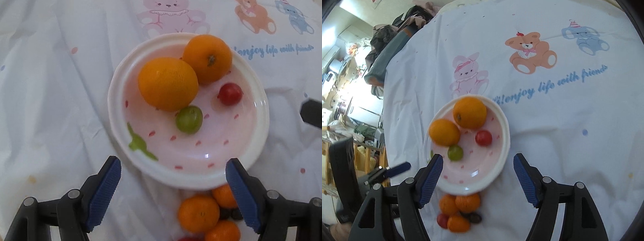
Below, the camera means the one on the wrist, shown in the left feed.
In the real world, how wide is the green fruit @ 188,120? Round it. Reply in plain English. roughly 1 in
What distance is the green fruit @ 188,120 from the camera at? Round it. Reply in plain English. The green fruit @ 188,120 sits about 7 in away.
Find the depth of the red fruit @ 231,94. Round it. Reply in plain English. About 8 in.
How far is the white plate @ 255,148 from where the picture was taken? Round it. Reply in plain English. It's 7 in away.
